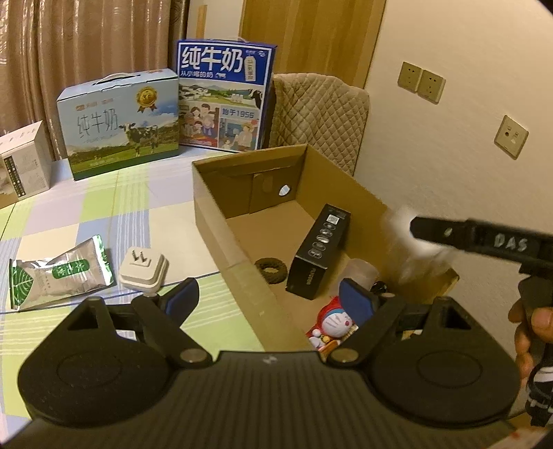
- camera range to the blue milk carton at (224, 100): 546 millimeters.
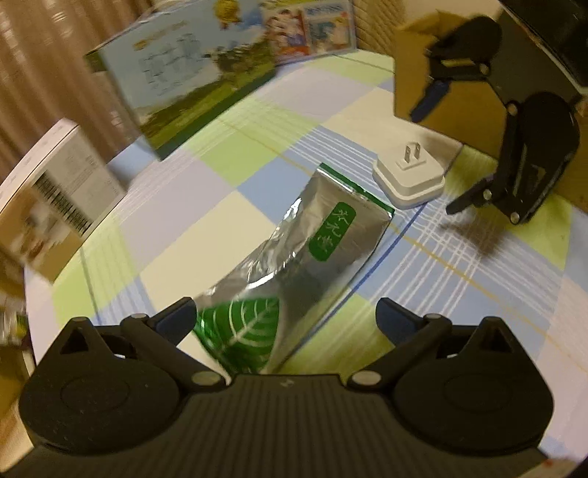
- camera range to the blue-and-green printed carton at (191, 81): 339 millimeters.
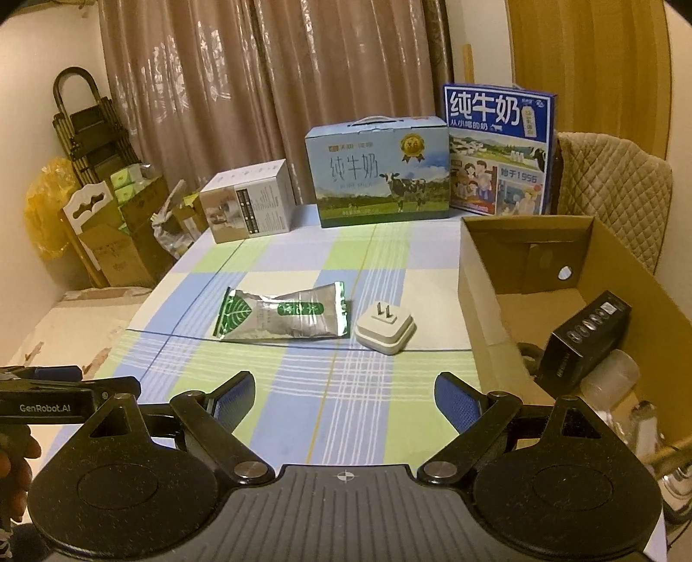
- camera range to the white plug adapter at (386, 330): 394 millimeters.
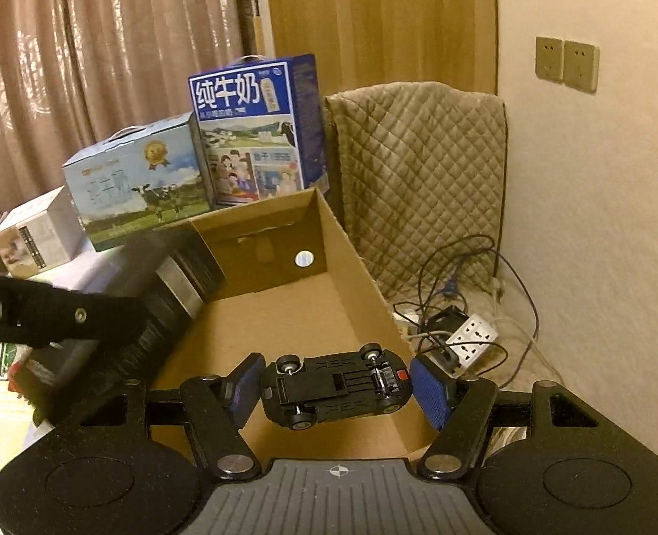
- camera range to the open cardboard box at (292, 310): 444 millimeters.
